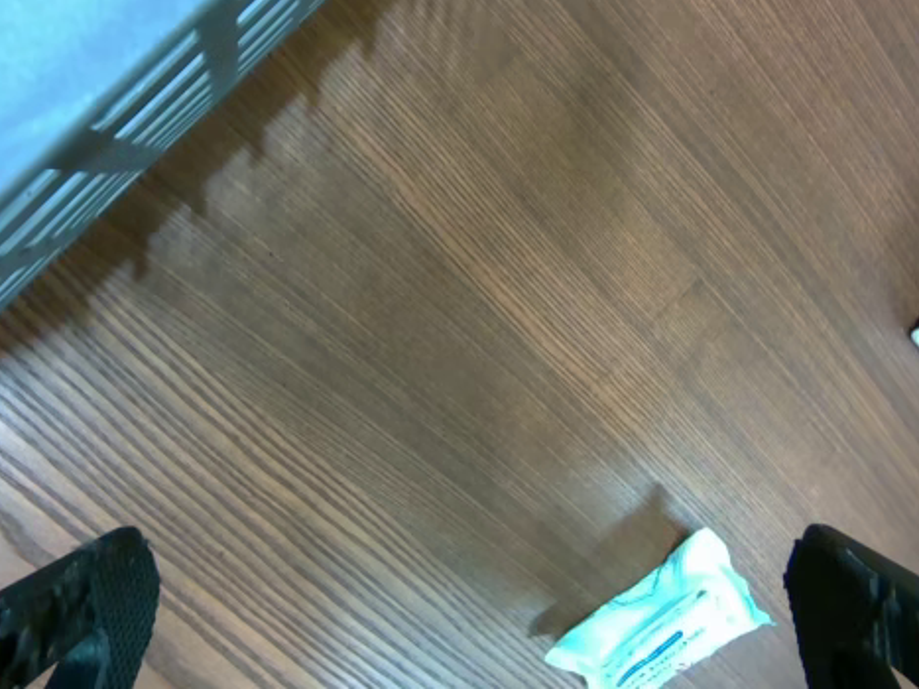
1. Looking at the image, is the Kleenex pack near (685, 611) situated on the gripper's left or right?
right
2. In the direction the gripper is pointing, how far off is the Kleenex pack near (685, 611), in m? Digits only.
0.205
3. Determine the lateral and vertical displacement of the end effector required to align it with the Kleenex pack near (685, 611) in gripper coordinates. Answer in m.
right by 0.128, down by 0.251
